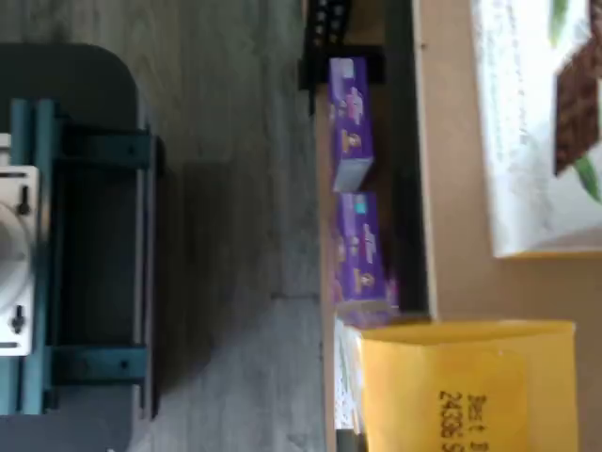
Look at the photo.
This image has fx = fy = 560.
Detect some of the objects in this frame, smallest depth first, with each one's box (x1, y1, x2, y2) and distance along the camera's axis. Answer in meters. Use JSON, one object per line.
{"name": "white box", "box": [472, 0, 602, 257], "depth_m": 0.211}
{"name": "dark green metal frame", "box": [0, 100, 157, 416], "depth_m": 0.595}
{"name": "purple box", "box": [334, 193, 388, 306], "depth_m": 0.721}
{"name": "purple box", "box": [328, 57, 373, 192], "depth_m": 0.747}
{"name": "black metal shelf frame", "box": [299, 0, 385, 115], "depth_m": 0.812}

